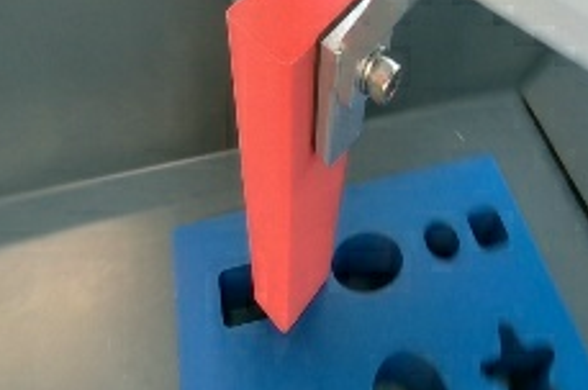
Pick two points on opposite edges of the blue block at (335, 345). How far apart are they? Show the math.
Physical size ≈ 22.8 cm
Edges: (181, 351), (576, 337)
Apparent size = √((576 − 181)² + (351 − 337)²) = 395 px
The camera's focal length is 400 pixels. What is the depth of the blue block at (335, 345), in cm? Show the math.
Distance from the camera = focal length × physical size / apparent size = 400 × 22.8 / 395 = 23.1 cm
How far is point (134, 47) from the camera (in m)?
0.295
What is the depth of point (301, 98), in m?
0.122
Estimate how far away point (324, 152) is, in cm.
13.6
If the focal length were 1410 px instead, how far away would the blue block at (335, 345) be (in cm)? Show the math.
Distance from the camera = focal length × physical size / apparent size = 1410 × 22.8 / 395 = 81.4 cm
